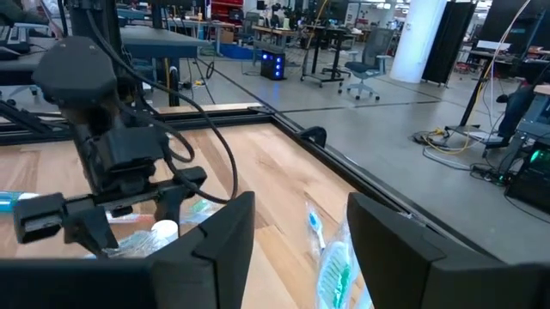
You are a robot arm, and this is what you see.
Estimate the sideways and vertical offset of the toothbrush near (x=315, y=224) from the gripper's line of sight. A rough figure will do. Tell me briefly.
The move is 2 inches to the right and 7 inches down.
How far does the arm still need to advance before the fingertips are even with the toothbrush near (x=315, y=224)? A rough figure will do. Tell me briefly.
The toothbrush near (x=315, y=224) is 10 inches ahead.
